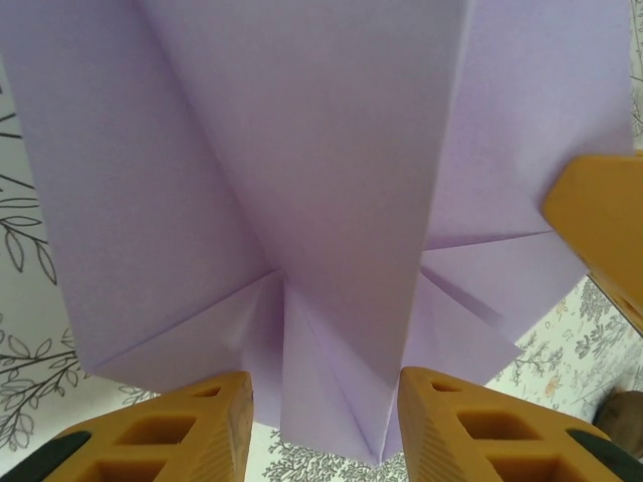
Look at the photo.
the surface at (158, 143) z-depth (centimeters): 8
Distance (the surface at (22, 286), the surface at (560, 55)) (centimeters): 12
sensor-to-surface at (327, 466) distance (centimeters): 15
